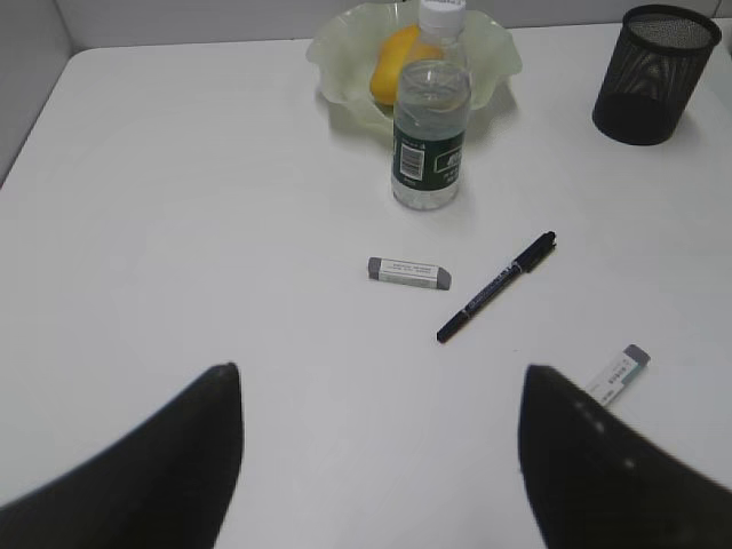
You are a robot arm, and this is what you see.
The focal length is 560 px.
Prompt: the bottle relative to the jaws, all three axes please
Response: 43 millimeters to the right / 37 millimeters up / 325 millimeters forward

Prompt: If we only count the gripper's forward direction, how far is the eraser at [420, 275] from the fingertips?
Response: 300 millimeters

Prompt: sideways offset the black pen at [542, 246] vs gripper
Response: 136 millimeters to the right

Prompt: does the gripper need to shift right to line up with the eraser at [420, 275]
Reply YES or NO.
Response: YES

Prompt: By how much should the gripper move forward to bring its tips level with the black pen?
Response: 325 millimeters

